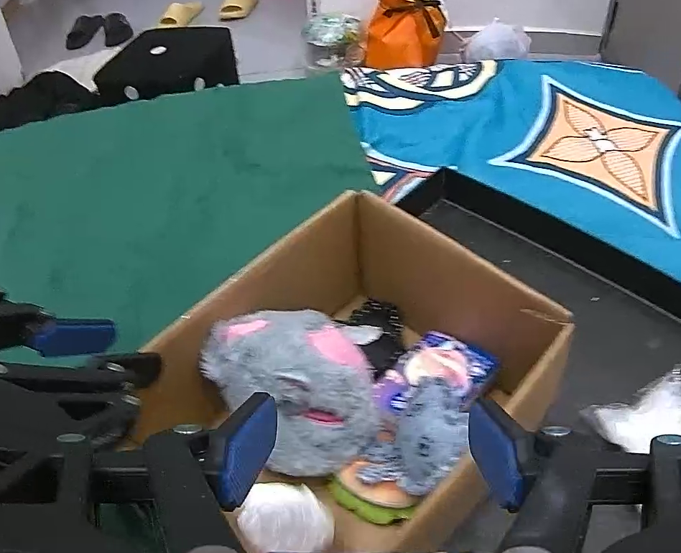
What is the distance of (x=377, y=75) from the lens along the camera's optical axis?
55.8 cm

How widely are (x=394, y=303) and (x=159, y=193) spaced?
10.33 inches

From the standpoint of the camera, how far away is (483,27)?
1.269m

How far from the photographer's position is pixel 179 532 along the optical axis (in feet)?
0.204

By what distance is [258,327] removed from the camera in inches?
10.25

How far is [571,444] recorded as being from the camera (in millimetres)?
86

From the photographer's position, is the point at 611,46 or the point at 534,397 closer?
the point at 534,397

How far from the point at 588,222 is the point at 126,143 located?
0.466 m

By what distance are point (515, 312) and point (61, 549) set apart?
0.810ft

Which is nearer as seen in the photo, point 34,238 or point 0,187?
point 34,238

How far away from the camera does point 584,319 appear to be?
0.347 metres

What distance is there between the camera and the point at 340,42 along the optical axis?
4.158ft

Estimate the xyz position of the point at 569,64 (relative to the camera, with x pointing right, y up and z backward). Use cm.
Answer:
(27.5, 25.8, -57.2)

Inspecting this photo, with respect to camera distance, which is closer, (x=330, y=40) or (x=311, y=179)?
(x=311, y=179)

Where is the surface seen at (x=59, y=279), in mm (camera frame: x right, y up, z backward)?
(-245, -3, -420)

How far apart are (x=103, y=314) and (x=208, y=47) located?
3.033 feet

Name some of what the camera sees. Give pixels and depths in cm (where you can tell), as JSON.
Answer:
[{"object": "grey plush", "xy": [295, 378], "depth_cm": 24.2}, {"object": "cardboard box", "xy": [529, 370]}, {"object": "white plastic bag", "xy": [654, 414], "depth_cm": 27.7}]

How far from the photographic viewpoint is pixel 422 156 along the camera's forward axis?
48.2cm
